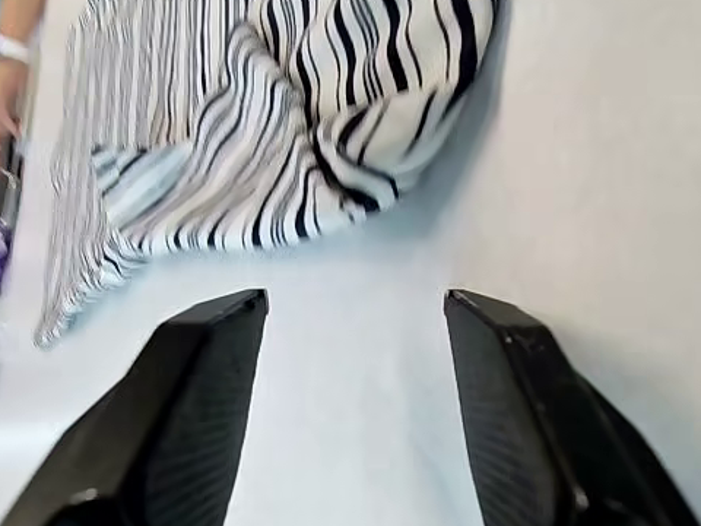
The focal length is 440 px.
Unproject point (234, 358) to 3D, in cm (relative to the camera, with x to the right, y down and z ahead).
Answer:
(-2.1, 1.8, 8.1)

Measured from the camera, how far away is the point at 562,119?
95 millimetres

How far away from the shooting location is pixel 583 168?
9.1cm

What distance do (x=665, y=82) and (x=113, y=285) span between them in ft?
0.943

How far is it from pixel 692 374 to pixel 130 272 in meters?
0.264

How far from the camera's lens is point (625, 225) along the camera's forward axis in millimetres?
83

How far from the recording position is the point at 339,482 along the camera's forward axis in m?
0.125

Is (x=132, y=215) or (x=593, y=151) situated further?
(x=132, y=215)

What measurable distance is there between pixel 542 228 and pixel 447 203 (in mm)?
25

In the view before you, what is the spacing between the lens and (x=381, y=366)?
0.120m

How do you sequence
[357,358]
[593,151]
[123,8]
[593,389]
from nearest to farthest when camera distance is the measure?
[593,389]
[593,151]
[357,358]
[123,8]

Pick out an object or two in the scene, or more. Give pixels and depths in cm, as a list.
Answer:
- folded shoulder (323,98): 14.5 cm

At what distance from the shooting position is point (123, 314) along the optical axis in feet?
0.856

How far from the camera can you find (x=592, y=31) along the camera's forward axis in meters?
0.094

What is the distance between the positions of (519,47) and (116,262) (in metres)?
0.244

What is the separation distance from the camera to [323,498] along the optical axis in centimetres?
13.0

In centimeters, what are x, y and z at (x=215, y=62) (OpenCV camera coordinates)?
(-6.3, -9.4, 21.5)

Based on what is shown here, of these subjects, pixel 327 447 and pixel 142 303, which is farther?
pixel 142 303
